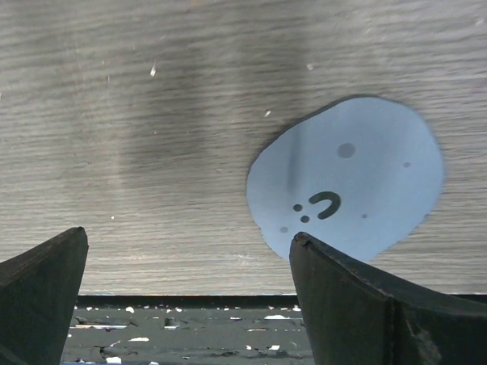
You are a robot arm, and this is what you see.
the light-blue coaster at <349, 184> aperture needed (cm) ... 8.5
